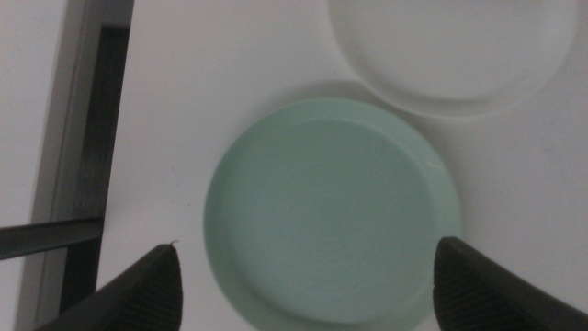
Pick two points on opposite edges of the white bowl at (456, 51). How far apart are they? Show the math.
True size ≈ 16.3 cm
Edge pixels: (347, 58), (564, 58)
Size in the image = 564 - 347 = 217 px
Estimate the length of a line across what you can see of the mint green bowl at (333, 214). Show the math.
True size ≈ 18.6 cm
Edge pixels: (204, 214), (460, 214)
Size in the image = 460 - 204 = 256 px
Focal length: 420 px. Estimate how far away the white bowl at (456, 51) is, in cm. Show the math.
Depth = focal length · true size / size in the image = 420 · 16.3 / 217 = 31.5 cm
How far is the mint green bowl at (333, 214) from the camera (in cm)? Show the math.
Depth = focal length · true size / size in the image = 420 · 18.6 / 256 = 30.5 cm
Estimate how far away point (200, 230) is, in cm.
31.6
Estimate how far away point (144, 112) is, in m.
0.329
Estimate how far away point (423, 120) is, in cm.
32.2
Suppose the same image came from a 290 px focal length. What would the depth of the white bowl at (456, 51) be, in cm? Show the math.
Depth = focal length · true size / size in the image = 290 · 16.3 / 217 = 21.8 cm
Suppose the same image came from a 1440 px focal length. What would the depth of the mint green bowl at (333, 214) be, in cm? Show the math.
Depth = focal length · true size / size in the image = 1440 · 18.6 / 256 = 104.6 cm
